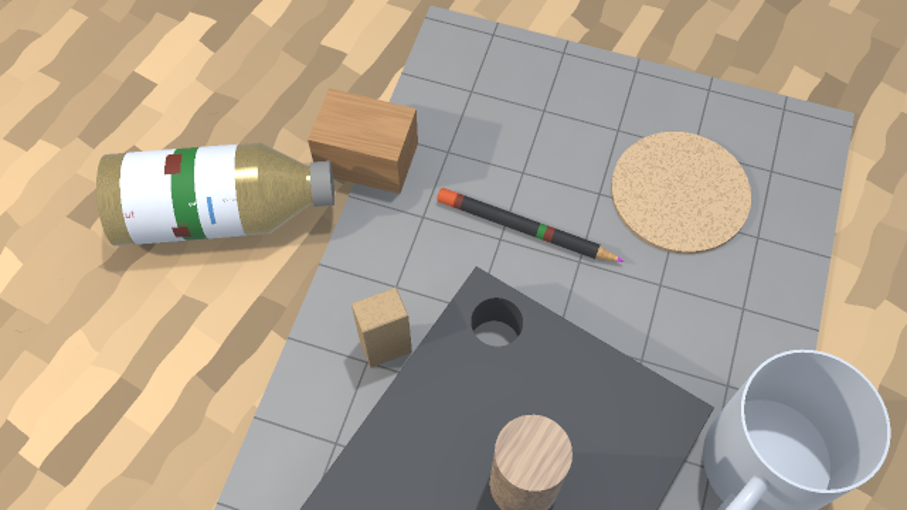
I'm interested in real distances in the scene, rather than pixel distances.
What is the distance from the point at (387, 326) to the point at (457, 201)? ~0.130 m.
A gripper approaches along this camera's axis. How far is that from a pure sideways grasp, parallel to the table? ~64 deg.
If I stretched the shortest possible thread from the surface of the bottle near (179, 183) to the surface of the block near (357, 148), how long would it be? ~0.007 m.
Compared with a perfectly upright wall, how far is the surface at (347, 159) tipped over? ~0 deg.
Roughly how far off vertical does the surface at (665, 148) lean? ~90 deg.
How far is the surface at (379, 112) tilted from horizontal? ~0 deg.
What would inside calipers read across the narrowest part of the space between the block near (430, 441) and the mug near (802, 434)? ~0.005 m.
